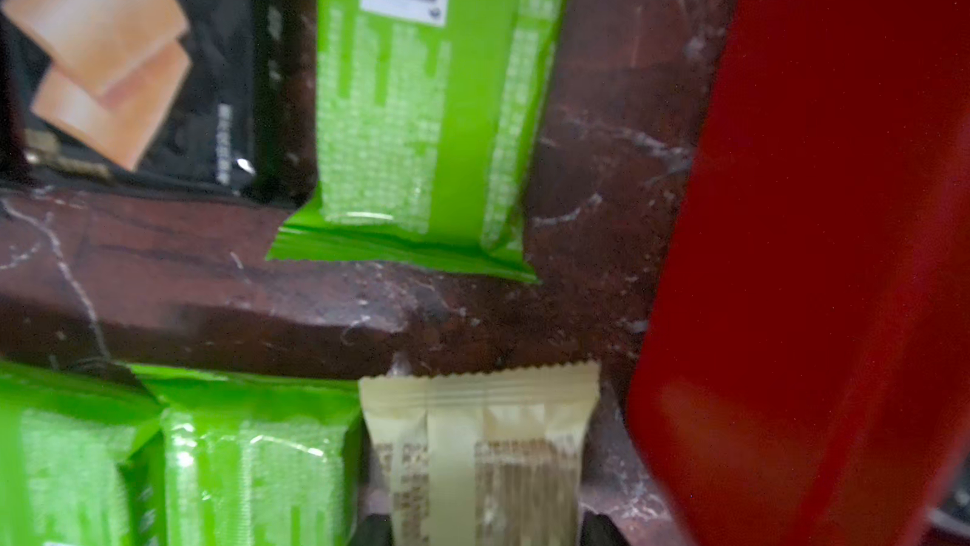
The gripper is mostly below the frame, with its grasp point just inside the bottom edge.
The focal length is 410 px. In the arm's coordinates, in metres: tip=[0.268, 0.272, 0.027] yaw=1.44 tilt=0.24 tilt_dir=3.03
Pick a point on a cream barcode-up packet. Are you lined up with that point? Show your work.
Cream barcode-up packet: at (477, 440)
Spot straight below the gripper: (487, 534)
Error right in the picture ≈ -0.002 m
Error up in the picture ≈ 0.029 m
Picture right, in the arm's axes = (cos(yaw), sin(yaw)) = (cos(1.44), sin(1.44)) = (0.130, 0.991)
Picture up, in the arm's axes = (-sin(yaw), cos(yaw)) = (-0.991, 0.130)
Move = error right × picture right + error up × picture up = -0.002 × (0.130, 0.991) + 0.029 × (-0.991, 0.130) = (-0.029, 0.002) m
New position = tip + move = (0.268, 0.272) + (-0.029, 0.002) = (0.239, 0.274) m
Distance to move = √((-0.029)² + 0.002²) = 0.029 m
Lined up (within 0.02 m)? 0.029 ≥ 0.02, so no
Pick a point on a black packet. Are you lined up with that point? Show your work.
Black packet: at (213, 151)
Spot straight below the gripper: (487, 534)
Error right in the picture ≈ -0.050 m
Error up in the picture ≈ 0.079 m
Picture right, in the arm's axes = (cos(yaw), sin(yaw)) = (cos(1.44), sin(1.44)) = (0.130, 0.991)
Picture up, in the arm's axes = (-sin(yaw), cos(yaw)) = (-0.991, 0.130)
Move = error right × picture right + error up × picture up = -0.050 × (0.130, 0.991) + 0.079 × (-0.991, 0.130) = (-0.085, -0.039) m
New position = tip + move = (0.268, 0.272) + (-0.085, -0.039) = (0.183, 0.233) m
Distance to move = √((-0.085)² + (-0.039)²) = 0.094 m
Lined up (within 0.02 m)? 0.094 ≥ 0.02, so no
